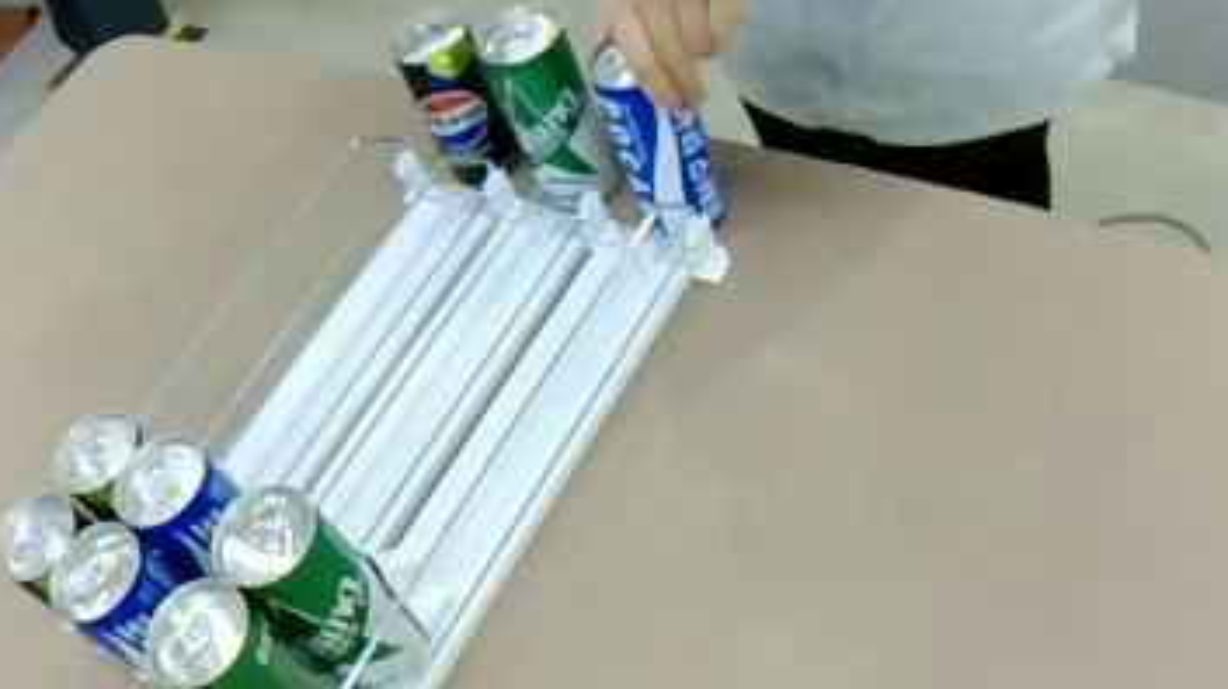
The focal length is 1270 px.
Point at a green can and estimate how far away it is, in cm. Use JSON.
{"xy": [332, 603], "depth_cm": 55.9}
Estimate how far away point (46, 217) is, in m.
0.988
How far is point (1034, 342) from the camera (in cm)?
65.2
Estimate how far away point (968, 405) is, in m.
0.643
